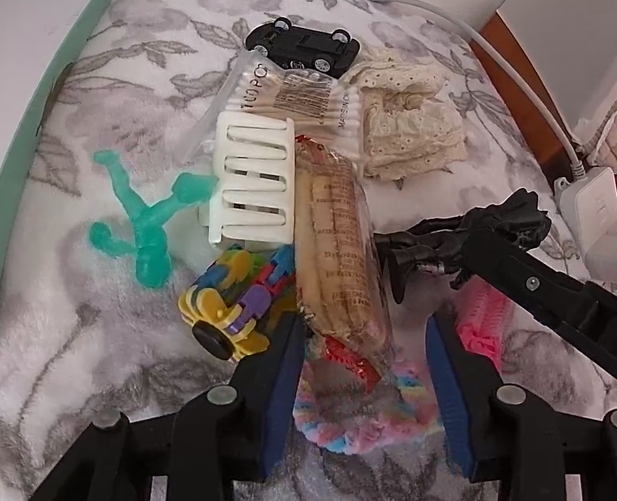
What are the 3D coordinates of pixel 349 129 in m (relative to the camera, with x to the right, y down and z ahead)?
(0.020, -0.061, 0.189)

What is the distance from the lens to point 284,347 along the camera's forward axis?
0.10 metres

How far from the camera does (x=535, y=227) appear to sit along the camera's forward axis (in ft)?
0.57

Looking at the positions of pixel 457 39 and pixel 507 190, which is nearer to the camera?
pixel 507 190

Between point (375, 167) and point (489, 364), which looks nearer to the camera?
point (489, 364)

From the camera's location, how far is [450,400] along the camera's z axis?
8.8 centimetres

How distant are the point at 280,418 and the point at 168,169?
13.6 centimetres

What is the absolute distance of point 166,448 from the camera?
71mm

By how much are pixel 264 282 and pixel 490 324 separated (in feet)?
0.37

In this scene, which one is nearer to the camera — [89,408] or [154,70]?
[89,408]

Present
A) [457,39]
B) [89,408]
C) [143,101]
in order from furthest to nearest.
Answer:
[457,39], [143,101], [89,408]

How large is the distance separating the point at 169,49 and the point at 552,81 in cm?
32.7

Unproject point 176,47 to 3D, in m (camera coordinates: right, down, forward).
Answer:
(-0.090, -0.128, 0.218)

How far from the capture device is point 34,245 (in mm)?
139

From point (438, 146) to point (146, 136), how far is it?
6.22 inches

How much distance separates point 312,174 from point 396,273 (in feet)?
0.20

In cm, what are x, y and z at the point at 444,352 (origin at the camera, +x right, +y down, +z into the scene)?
(3.6, 2.8, 9.9)

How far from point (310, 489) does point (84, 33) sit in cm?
26.5

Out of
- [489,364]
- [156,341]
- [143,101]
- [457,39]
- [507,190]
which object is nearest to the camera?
[489,364]

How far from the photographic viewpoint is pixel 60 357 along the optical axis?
12.5 cm

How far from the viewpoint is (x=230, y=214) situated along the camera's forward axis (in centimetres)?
13.5

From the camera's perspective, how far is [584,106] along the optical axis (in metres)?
0.26

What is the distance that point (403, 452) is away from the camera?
151mm
